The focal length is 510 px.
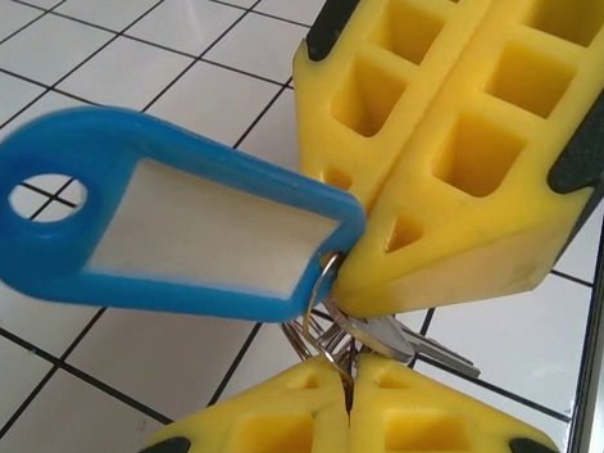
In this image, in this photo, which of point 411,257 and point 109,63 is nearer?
point 411,257

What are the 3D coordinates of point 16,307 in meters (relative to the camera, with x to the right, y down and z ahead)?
(-0.191, 0.054, 0.355)

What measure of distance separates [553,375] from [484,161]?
0.941ft

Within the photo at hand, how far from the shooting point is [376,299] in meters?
0.081

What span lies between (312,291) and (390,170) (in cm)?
2.2

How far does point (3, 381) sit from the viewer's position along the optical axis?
0.326 meters

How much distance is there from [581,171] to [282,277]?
0.140 feet

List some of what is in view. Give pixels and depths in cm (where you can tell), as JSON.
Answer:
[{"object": "flat blue key tag", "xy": [160, 221], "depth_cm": 5.9}, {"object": "thin metal keyring", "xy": [318, 317]}]

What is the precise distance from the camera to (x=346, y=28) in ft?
0.266

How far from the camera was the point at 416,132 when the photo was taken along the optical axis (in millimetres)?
74

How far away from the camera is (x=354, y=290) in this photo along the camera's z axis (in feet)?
0.255

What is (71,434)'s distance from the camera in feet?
1.003

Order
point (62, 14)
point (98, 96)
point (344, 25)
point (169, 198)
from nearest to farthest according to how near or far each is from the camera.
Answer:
point (169, 198) → point (344, 25) → point (98, 96) → point (62, 14)

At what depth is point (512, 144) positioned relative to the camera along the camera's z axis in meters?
0.069

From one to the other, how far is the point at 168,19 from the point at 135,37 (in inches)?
1.75

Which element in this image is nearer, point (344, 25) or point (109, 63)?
point (344, 25)

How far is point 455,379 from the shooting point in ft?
1.026

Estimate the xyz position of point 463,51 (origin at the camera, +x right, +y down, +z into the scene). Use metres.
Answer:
(0.024, -0.026, 0.073)
